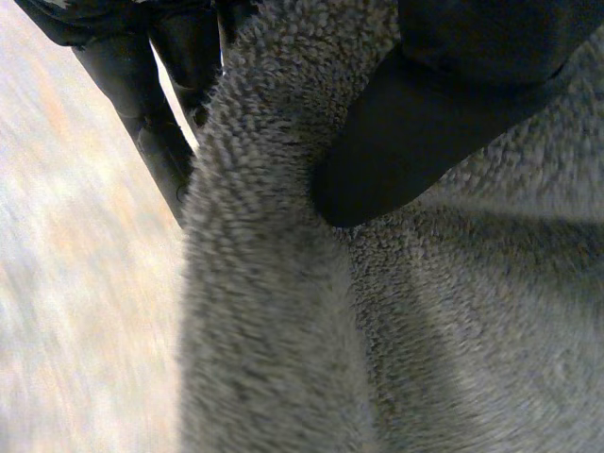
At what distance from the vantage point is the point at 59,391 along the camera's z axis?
51.9cm

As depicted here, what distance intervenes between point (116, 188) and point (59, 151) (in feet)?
0.30

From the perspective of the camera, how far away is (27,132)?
516mm

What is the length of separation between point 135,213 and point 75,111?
6.61 inches

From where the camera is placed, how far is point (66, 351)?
0.52 meters

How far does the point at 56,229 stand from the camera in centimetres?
52.1

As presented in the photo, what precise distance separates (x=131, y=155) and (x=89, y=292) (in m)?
0.21

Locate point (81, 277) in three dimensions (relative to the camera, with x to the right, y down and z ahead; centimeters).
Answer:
(-31.7, 6.9, 52.7)

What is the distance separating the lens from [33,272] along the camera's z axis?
1.687 feet

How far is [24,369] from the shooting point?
1.672 feet

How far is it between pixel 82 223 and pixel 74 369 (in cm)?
20.9

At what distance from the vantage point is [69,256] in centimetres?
52.4

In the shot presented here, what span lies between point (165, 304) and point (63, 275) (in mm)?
146

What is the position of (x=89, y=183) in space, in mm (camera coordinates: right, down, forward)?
(-308, -67, 531)

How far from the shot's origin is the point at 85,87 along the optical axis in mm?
531

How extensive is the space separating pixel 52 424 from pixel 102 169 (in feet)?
1.20

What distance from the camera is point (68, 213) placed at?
525mm

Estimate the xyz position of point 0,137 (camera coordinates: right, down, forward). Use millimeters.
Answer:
(-419, -128, 509)
